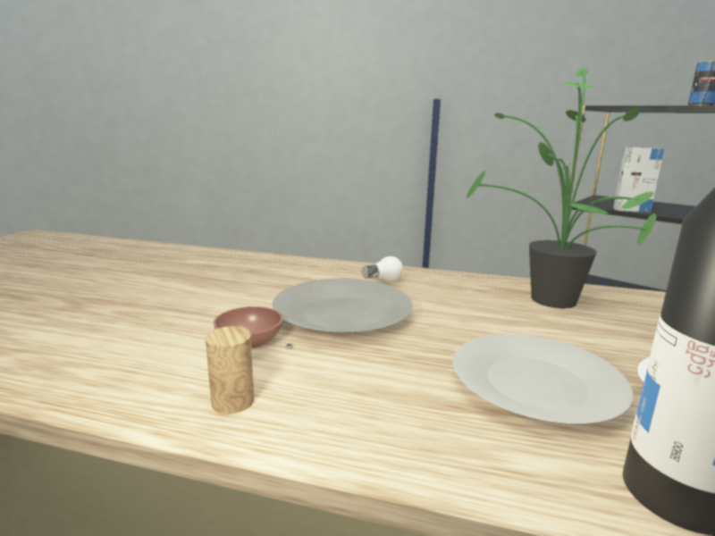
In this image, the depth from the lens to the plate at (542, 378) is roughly 56.4cm.
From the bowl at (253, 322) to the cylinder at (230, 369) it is 20.5cm.
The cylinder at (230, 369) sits 47.5cm from the camera.
